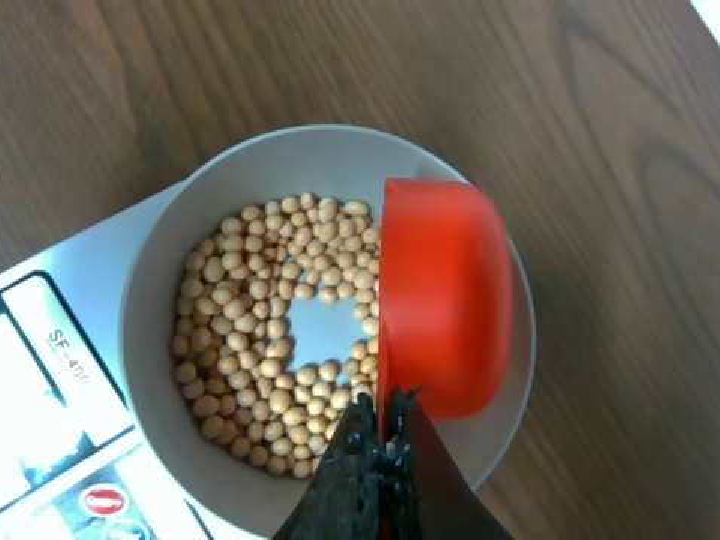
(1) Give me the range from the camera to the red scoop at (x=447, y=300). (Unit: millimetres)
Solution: approximately 101 mm
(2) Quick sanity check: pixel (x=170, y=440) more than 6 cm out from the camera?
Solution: yes
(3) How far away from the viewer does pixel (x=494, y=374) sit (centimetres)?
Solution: approximately 10.6 cm
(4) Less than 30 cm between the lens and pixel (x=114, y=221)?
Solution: yes
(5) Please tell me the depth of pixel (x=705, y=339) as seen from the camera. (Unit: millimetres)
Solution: approximately 271 mm
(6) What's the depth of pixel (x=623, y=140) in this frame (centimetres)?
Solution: approximately 28.1 cm
